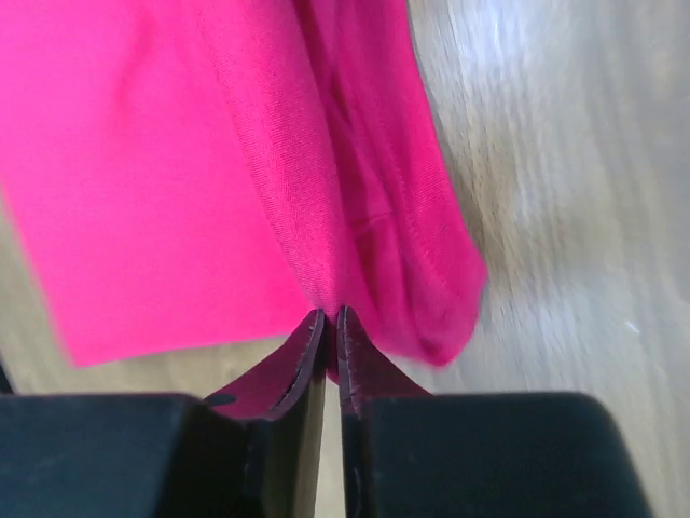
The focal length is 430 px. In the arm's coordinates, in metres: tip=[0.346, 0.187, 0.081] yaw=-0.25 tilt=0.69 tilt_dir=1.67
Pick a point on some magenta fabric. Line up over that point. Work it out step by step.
Magenta fabric: pixel (221, 166)
Where the gripper would land: (351, 296)
Gap right in the picture ≈ -0.063 m
Gap up in the picture ≈ 0.052 m
Picture right, in the arm's axes = (cos(yaw), sin(yaw)) = (cos(-0.25), sin(-0.25)) = (0.969, -0.247)
Picture up, in the arm's axes = (-sin(yaw), cos(yaw)) = (0.247, 0.969)
Move = gap right × picture right + gap up × picture up = -0.063 × (0.969, -0.247) + 0.052 × (0.247, 0.969) = (-0.048, 0.066) m
Target = tip + move = (0.346, 0.187) + (-0.048, 0.066) = (0.298, 0.253) m
Distance to move = √((-0.048)² + 0.066²) = 0.082 m
Lined up to begin with (within 0.02 m)? 0.082 ≥ 0.02, so no
